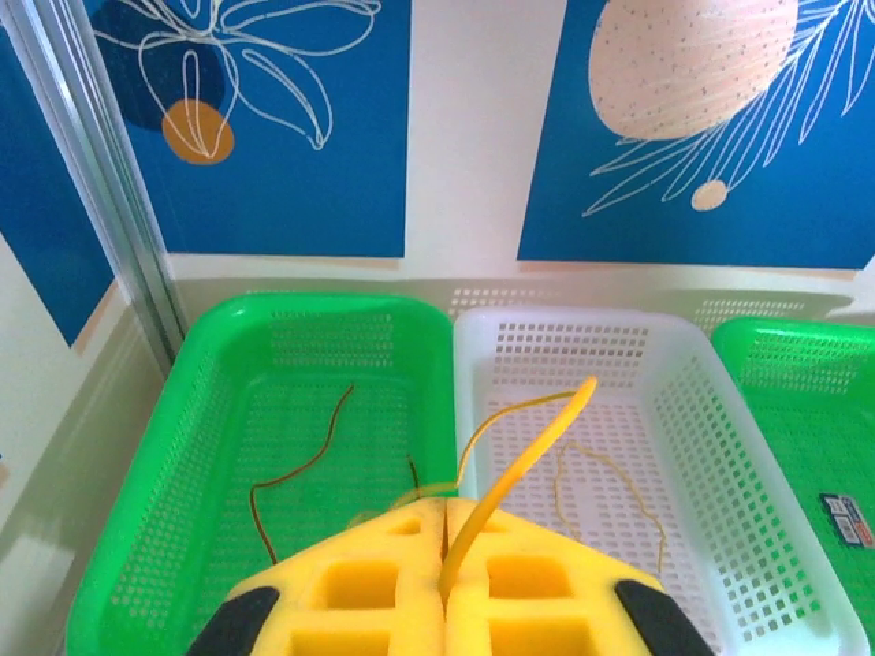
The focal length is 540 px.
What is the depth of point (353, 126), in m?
0.484
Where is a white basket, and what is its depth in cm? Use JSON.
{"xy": [748, 573], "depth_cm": 43.4}
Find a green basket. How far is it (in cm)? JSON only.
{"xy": [263, 372], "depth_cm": 60.3}
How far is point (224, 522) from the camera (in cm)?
48.1
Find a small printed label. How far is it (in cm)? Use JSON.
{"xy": [845, 513], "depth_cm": 52.5}
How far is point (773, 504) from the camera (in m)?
0.426
